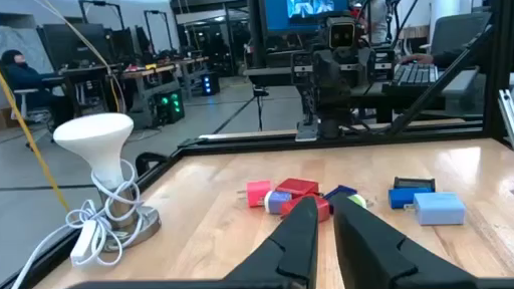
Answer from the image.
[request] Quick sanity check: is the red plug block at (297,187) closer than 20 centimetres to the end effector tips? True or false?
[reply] false
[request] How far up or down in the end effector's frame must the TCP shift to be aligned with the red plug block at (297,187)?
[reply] 16.5 centimetres down
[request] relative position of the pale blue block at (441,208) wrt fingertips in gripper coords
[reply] 17.9 centimetres to the right, then 15.6 centimetres down, then 27.0 centimetres forward
